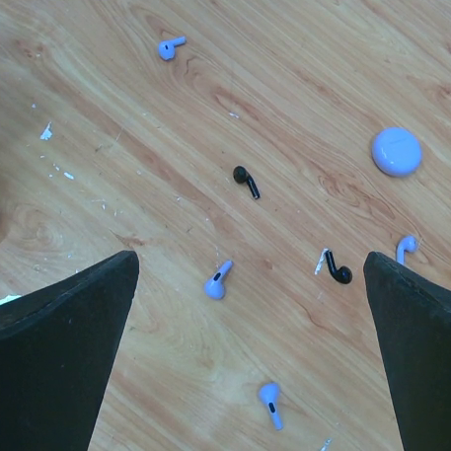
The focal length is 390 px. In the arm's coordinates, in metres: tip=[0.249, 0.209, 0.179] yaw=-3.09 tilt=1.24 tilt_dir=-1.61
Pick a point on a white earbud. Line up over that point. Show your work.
White earbud: at (213, 287)
Going straight down, the gripper lands at: (207, 310)
Gap right in the picture ≈ 0.003 m
Gap up in the picture ≈ 0.016 m
Picture right, in the arm's axes = (cos(yaw), sin(yaw)) = (cos(-3.09), sin(-3.09)) = (-0.999, -0.052)
Picture up, in the arm's axes = (-sin(yaw), cos(yaw)) = (0.052, -0.999)
Move = gap right × picture right + gap up × picture up = 0.003 × (-0.999, -0.052) + 0.016 × (0.052, -0.999) = (-0.002, -0.016) m
Goal = tip + move = (0.249, 0.209) + (-0.002, -0.016) = (0.247, 0.193) m
Distance to move = √((-0.002)² + (-0.016)²) = 0.016 m
Already lined up (within 0.02 m)? 0.016 < 0.02, so yes
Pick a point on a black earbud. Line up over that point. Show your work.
Black earbud: at (342, 273)
Going straight down, the gripper lands at: (207, 310)
Gap right in the picture ≈ 0.112 m
Gap up in the picture ≈ 0.032 m
Picture right, in the arm's axes = (cos(yaw), sin(yaw)) = (cos(-3.09), sin(-3.09)) = (-0.999, -0.052)
Picture up, in the arm's axes = (-sin(yaw), cos(yaw)) = (0.052, -0.999)
Move = gap right × picture right + gap up × picture up = 0.112 × (-0.999, -0.052) + 0.032 × (0.052, -0.999) = (-0.110, -0.038) m
Goal = tip + move = (0.249, 0.209) + (-0.110, -0.038) = (0.139, 0.171) m
Distance to move = √((-0.110)² + (-0.038)²) = 0.116 m
Already lined up (within 0.02 m)? 0.116 ≥ 0.02, so no
